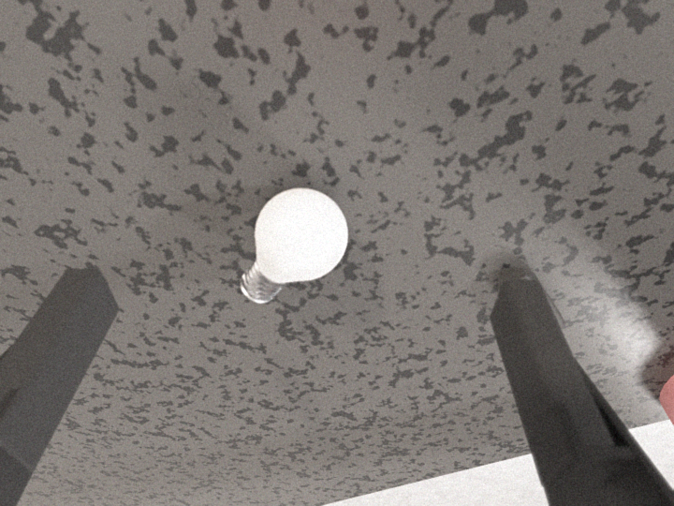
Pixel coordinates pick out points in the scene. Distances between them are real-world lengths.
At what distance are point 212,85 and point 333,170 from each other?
4.4 centimetres

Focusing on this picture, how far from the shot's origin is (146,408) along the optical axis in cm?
25.1

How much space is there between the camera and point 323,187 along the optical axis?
145 mm

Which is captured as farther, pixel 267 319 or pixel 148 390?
pixel 148 390

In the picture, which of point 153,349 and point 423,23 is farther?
point 153,349

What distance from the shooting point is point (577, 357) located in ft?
0.693

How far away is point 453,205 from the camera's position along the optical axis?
150 mm

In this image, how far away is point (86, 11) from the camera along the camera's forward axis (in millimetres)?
109

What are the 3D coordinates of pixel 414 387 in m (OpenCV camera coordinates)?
(0.042, 0.073, 0.232)

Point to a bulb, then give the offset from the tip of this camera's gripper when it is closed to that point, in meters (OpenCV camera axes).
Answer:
(294, 242), offset (-0.004, -0.014, 0.015)

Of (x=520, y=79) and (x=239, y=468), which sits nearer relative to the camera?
(x=520, y=79)

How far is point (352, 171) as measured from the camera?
0.140 m

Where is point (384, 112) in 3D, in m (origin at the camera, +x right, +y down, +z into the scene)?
(0.014, -0.041, 0.127)

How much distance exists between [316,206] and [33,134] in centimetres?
9.1

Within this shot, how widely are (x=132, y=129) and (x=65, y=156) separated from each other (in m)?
0.026

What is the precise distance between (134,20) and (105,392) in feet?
0.669

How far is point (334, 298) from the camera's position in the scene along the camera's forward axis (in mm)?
183

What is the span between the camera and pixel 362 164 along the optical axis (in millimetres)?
139
